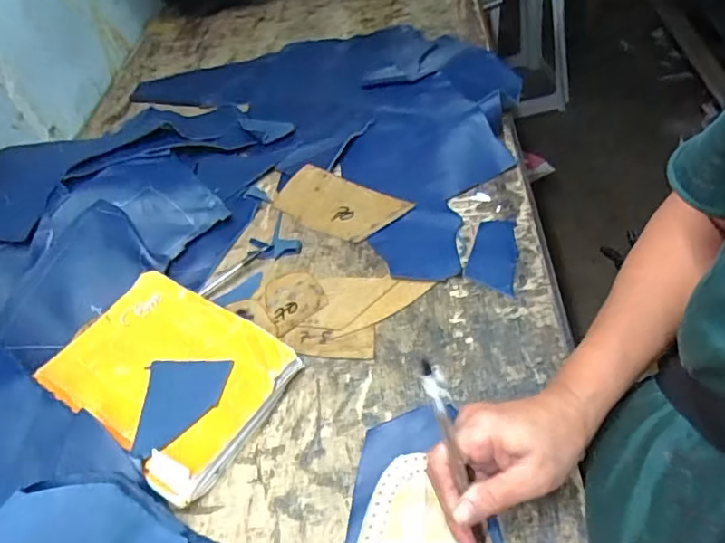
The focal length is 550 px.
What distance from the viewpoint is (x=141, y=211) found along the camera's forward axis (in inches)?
23.95

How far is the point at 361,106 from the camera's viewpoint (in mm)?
731

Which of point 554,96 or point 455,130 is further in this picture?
point 554,96

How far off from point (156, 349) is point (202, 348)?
1.62 inches

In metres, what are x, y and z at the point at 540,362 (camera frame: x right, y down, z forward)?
(0.147, 0.075, 0.441)

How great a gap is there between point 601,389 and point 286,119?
537 mm

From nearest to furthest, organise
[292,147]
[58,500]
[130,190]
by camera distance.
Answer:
[58,500] → [130,190] → [292,147]

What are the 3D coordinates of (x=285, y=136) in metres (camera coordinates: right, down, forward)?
(-0.098, -0.173, 0.707)

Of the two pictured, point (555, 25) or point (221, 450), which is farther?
point (555, 25)

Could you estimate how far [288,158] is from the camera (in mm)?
685

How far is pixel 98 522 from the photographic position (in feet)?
1.25

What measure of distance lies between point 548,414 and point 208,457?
0.25 m

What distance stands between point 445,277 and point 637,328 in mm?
195

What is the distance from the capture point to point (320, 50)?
0.85 metres

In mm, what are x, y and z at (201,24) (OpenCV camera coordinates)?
(-293, -453, 1026)

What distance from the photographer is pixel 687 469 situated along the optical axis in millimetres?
269

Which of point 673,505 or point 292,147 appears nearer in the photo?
point 673,505

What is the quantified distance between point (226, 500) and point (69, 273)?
0.29 meters

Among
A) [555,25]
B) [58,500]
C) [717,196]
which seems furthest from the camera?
[555,25]

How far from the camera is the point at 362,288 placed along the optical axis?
53.1 centimetres

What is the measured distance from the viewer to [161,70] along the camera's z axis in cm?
94.0

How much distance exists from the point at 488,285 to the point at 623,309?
149 mm

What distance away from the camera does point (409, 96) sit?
0.70m
